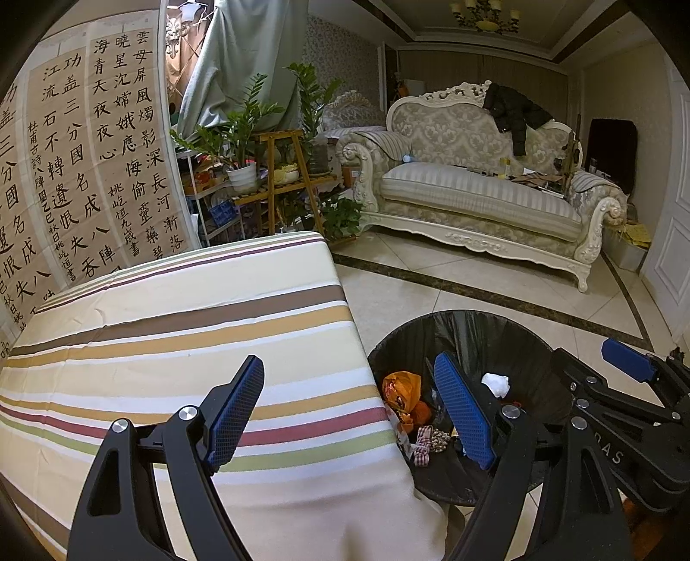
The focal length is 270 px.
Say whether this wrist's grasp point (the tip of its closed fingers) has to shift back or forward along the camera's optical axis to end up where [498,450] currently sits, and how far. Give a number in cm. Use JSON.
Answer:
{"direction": "back", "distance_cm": 7.4}

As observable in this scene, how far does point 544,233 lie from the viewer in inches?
45.19

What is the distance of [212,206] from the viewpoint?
127.2 cm

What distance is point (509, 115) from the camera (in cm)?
131.5

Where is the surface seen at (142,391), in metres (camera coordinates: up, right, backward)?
(-0.097, -0.197, -0.182)

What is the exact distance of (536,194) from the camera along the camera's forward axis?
111.1 cm

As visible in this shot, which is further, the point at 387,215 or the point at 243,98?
the point at 387,215

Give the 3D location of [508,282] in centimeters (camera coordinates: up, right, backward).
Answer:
(4.3, 89.9, -129.0)

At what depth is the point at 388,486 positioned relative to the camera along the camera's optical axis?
129mm

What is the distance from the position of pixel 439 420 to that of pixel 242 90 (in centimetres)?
166.1

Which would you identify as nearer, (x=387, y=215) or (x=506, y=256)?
(x=506, y=256)

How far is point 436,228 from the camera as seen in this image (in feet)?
4.867

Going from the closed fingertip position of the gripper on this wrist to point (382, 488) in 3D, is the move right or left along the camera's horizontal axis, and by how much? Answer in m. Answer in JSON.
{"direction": "right", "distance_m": 0.021}

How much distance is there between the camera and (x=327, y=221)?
1437mm

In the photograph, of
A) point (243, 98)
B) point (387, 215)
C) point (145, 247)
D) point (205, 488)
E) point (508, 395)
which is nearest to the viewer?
point (205, 488)

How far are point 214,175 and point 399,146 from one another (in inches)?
48.96

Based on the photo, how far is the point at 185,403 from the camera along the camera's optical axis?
0.178 meters

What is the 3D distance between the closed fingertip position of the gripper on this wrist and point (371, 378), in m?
0.080

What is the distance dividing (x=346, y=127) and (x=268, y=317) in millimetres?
3129

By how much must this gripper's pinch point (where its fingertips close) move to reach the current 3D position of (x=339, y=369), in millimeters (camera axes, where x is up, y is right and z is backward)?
(-30, -7, -77)

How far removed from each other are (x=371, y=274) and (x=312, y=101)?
3.159 ft

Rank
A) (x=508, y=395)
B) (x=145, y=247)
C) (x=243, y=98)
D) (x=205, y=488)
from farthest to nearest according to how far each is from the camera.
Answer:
(x=243, y=98) → (x=145, y=247) → (x=508, y=395) → (x=205, y=488)

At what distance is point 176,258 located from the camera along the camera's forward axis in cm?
38.9

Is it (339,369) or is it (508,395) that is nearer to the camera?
(339,369)

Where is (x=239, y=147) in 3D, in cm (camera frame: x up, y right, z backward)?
(69.2, -52.9, -107.5)

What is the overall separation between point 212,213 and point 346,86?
9.943ft

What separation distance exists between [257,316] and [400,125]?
209.0 cm
